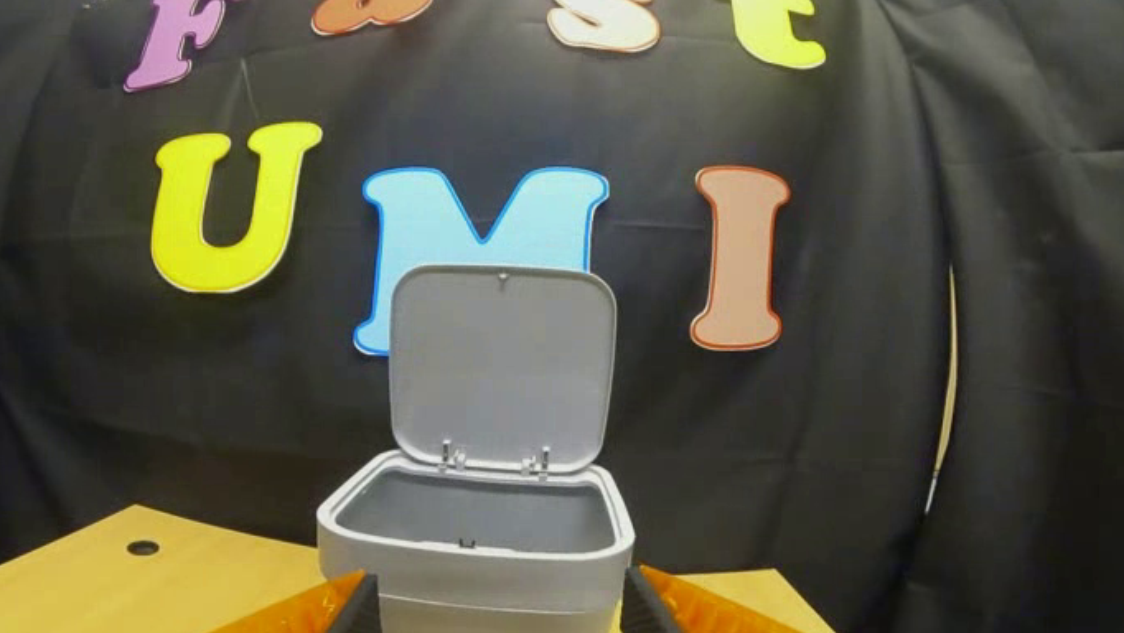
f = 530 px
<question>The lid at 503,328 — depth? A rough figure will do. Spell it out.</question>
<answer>forty-four centimetres</answer>
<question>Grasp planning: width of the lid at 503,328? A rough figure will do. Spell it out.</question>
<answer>nineteen centimetres</answer>
